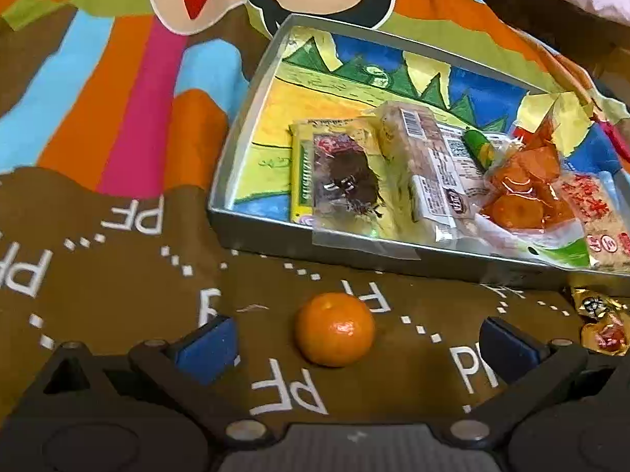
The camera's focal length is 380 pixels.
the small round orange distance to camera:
149 mm
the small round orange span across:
34 mm
